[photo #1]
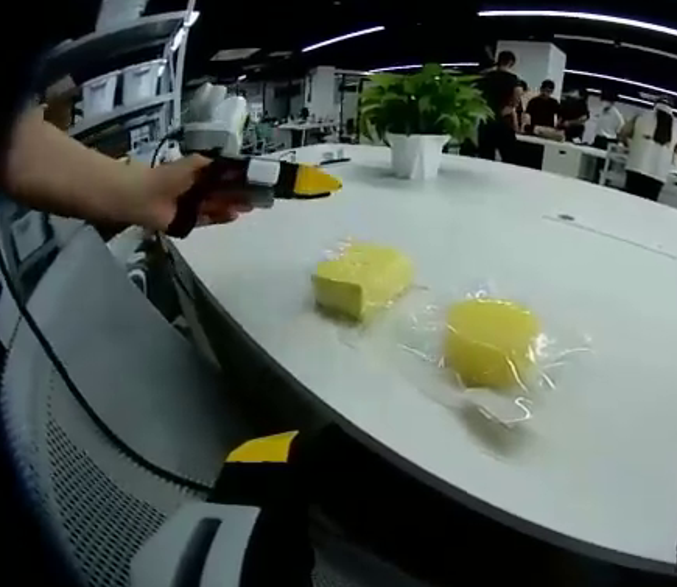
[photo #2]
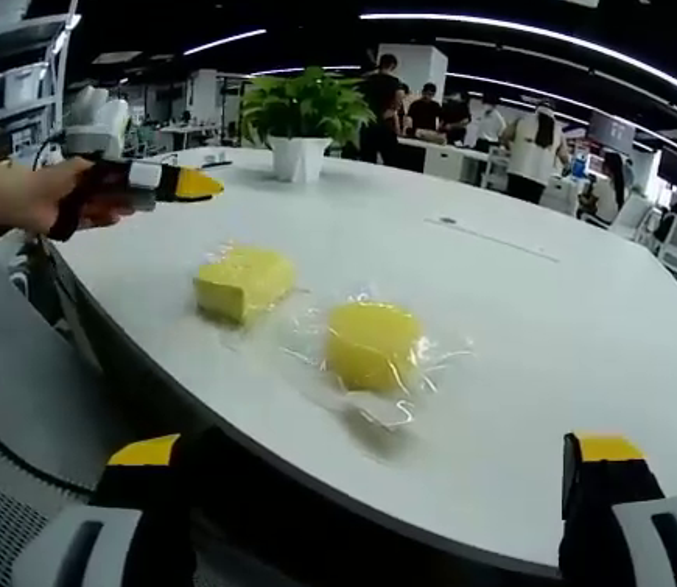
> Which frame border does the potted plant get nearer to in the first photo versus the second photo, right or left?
right
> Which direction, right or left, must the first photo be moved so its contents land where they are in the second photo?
left
